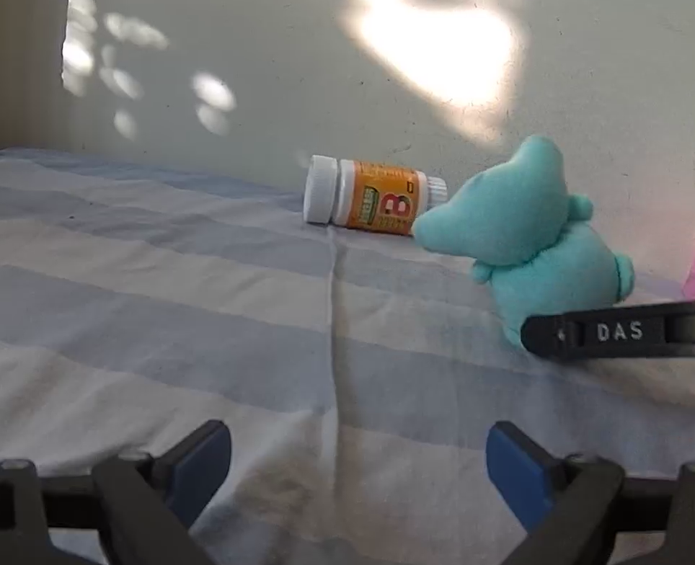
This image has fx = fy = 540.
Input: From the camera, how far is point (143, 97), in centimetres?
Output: about 46.4 centimeters
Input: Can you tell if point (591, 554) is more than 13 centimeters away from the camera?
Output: no
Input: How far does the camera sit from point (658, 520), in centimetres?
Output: about 8.3 centimeters
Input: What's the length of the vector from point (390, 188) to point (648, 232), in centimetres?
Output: about 27.9 centimeters
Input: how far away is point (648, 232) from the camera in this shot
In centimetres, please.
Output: about 47.7 centimeters
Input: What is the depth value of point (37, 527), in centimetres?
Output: about 6.9 centimeters
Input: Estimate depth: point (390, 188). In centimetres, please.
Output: about 39.9 centimeters
